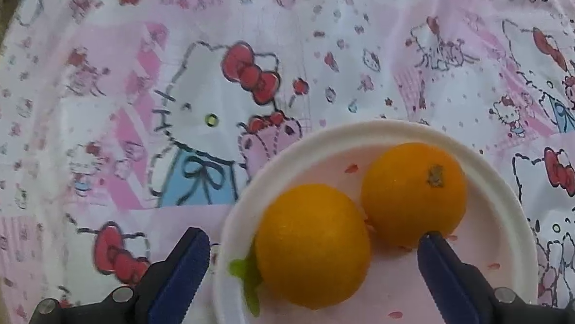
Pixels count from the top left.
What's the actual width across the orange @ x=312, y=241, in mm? Just about 56 mm.
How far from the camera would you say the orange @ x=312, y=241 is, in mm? I'd estimate 128 mm.
